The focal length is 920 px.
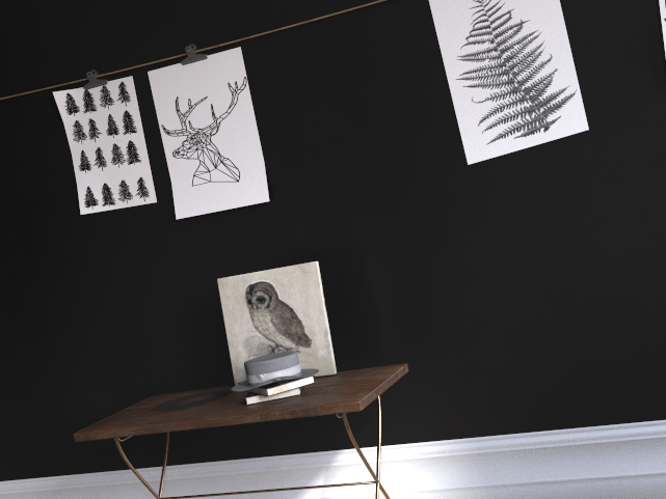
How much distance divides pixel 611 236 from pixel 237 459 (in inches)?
74.2

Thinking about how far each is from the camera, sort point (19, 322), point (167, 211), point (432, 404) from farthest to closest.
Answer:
point (19, 322), point (167, 211), point (432, 404)

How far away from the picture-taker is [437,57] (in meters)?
3.56

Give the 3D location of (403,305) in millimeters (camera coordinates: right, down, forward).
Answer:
(286, 228, 3718)

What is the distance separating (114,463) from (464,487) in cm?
169

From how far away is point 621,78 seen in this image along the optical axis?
131 inches

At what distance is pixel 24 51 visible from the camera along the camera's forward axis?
4.23 meters

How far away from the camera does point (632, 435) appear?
11.3 feet

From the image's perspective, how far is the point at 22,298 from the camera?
4396mm

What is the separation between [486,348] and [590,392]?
43 cm

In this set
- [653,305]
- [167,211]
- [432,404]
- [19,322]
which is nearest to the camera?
[653,305]

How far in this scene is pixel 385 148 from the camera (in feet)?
12.0

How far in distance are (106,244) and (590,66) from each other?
2219mm

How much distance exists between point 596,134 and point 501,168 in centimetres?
37

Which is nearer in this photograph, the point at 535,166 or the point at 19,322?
the point at 535,166

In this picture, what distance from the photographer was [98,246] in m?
4.21

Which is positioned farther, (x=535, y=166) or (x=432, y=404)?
(x=432, y=404)

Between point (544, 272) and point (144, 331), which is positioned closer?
point (544, 272)

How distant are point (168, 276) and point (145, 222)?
260 mm

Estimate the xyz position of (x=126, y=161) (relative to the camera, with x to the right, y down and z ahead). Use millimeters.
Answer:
(-913, -388, 4101)

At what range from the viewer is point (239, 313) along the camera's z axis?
3650 mm

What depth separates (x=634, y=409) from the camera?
3.44m

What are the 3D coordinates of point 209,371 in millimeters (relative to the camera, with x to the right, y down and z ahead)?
(-550, 546, 4075)
